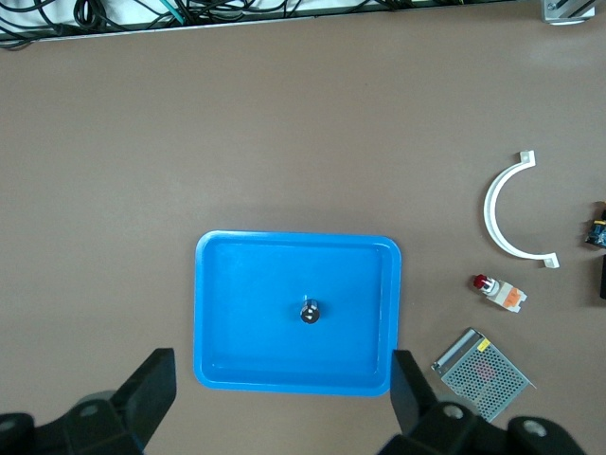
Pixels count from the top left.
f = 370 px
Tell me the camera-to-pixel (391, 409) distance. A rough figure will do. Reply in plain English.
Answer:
Close to 0.63 m.
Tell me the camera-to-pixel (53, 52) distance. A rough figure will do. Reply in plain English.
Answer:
Close to 0.62 m.
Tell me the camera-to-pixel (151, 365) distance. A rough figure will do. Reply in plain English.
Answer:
Close to 0.13 m.
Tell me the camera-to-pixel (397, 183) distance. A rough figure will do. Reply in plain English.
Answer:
Close to 0.62 m.
